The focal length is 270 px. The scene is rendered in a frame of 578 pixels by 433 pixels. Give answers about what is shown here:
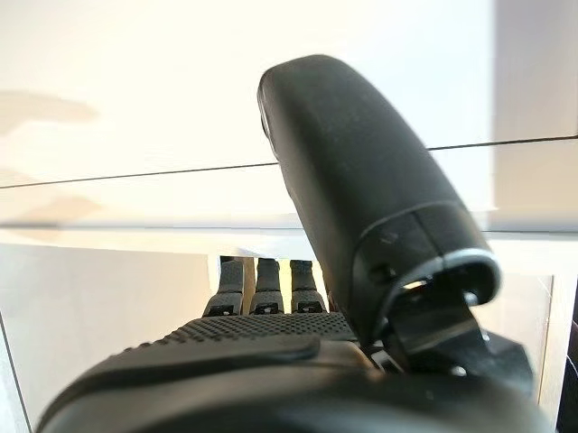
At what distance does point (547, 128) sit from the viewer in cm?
14.0

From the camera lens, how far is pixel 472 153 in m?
0.157

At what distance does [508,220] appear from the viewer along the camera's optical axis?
0.156 meters

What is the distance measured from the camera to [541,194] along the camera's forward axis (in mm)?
147

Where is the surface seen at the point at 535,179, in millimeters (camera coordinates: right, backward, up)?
(134, -147, 17)

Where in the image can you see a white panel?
(135, 81)

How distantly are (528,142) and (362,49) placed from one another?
0.351ft

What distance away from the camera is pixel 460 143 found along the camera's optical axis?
15.9 centimetres

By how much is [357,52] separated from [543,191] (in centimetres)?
13.1

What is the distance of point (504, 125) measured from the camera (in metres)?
0.148

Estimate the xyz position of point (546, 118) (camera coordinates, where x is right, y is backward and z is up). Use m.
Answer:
(0.134, -0.139, 0.047)

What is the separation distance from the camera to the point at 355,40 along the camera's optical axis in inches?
6.79

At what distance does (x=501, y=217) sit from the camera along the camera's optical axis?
0.515 ft
